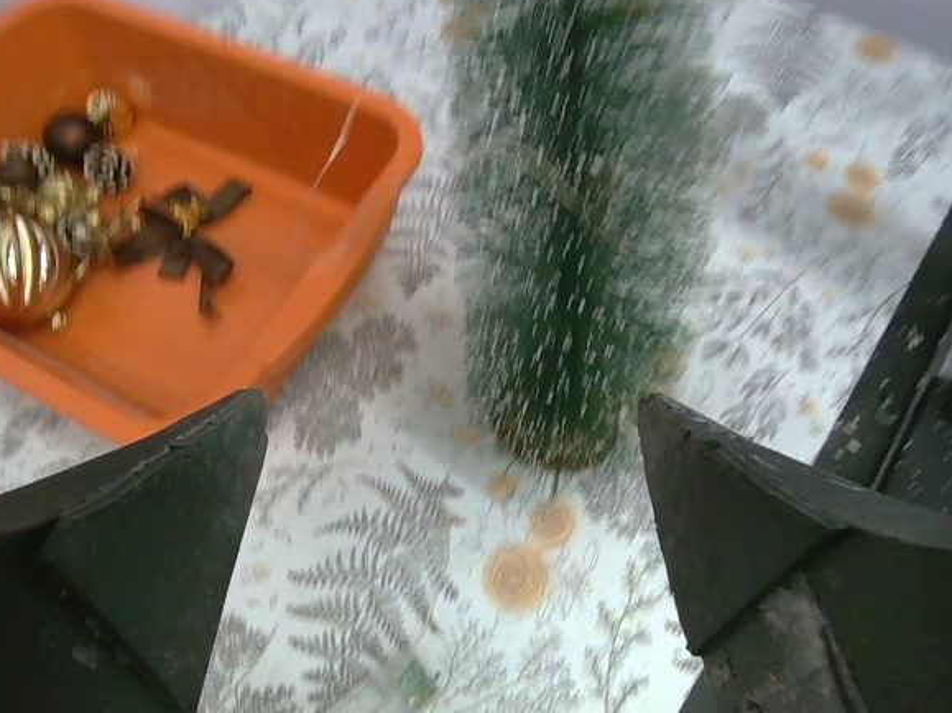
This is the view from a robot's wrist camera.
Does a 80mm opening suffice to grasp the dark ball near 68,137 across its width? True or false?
True
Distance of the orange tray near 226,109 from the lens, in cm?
52.1cm
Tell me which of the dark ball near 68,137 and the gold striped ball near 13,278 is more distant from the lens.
The dark ball
